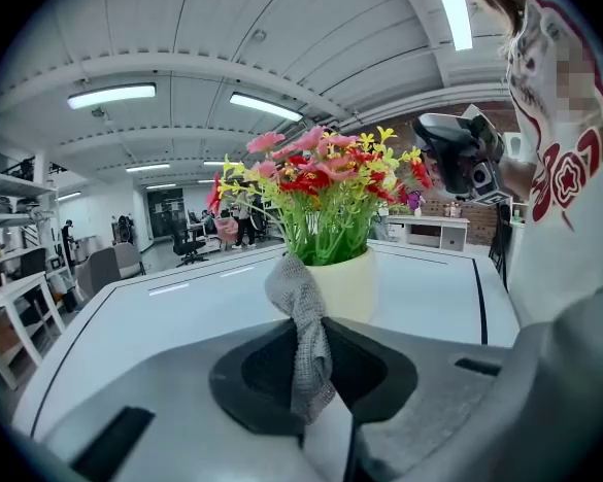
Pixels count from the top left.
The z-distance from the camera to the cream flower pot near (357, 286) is 135 millimeters.
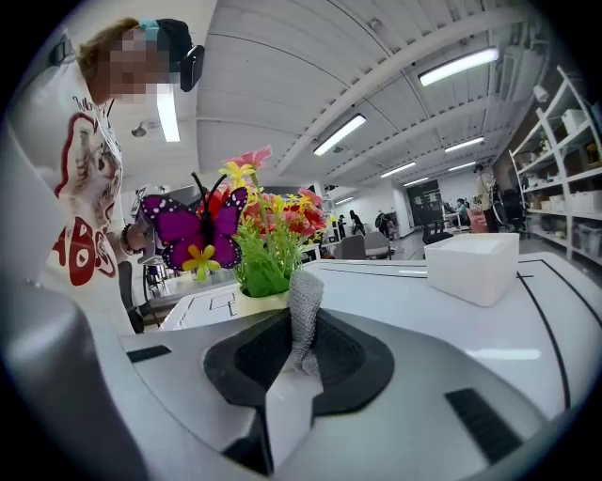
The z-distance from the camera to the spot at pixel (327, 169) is 4242 millimeters.
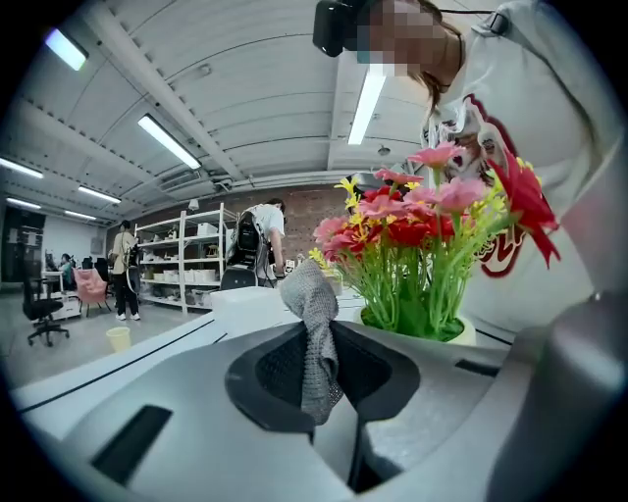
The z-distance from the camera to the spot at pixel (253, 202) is 3064 millimeters.
